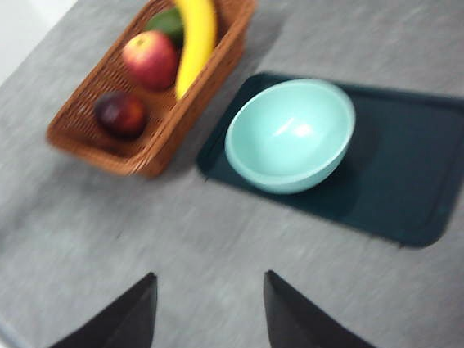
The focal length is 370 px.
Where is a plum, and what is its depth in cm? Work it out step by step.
Pixel: (121, 113)
Edges: (113, 136), (127, 93)
Size in pixels = √((127 - 113)² + (136 - 93)²) = 45 px
Physical size ≈ 5.8 cm
Distance from the camera = focal length × physical size / size in pixels = 370 × 5.8 / 45 = 47.7 cm
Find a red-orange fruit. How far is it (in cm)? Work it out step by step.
Pixel: (150, 57)
Edges: (130, 76), (174, 47)
Size in pixels = √((174 - 130)² + (76 - 47)²) = 53 px
Physical size ≈ 7.3 cm
Distance from the camera = focal length × physical size / size in pixels = 370 × 7.3 / 53 = 51.0 cm
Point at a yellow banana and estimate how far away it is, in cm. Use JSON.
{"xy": [195, 37], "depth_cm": 47.6}
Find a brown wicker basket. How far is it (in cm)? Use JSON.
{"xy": [146, 156], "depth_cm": 40.8}
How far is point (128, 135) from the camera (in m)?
0.49
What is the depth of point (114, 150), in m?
0.51
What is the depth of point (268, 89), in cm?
39.1
